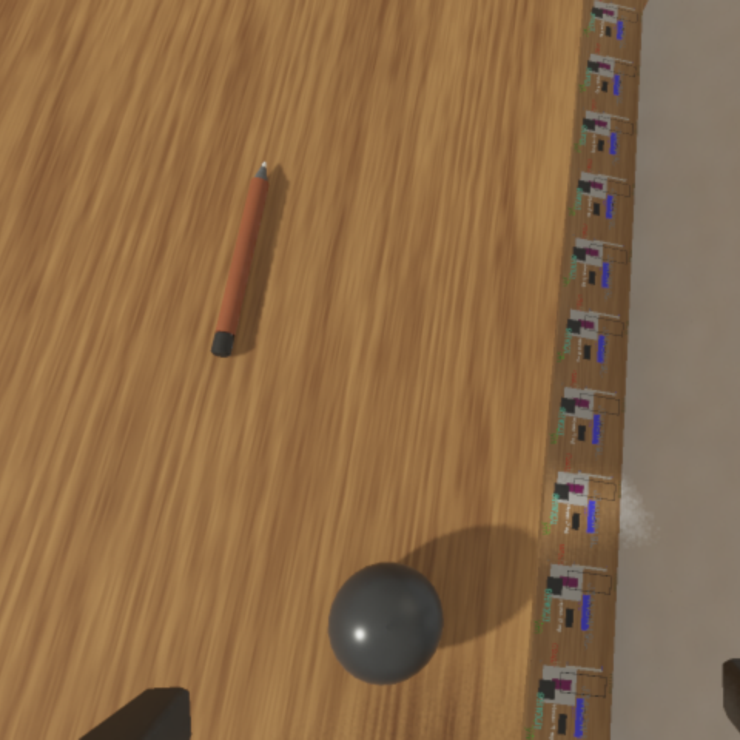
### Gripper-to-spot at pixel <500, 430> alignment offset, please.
right 2.2 centimeters, up 2.2 centimeters

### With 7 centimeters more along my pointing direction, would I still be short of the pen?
yes

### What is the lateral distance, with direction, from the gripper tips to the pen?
left 9.3 centimeters

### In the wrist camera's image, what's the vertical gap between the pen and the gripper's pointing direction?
up 9.7 centimeters

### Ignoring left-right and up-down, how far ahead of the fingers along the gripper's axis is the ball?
10.9 centimeters

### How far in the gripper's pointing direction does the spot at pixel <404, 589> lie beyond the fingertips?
11.7 centimeters

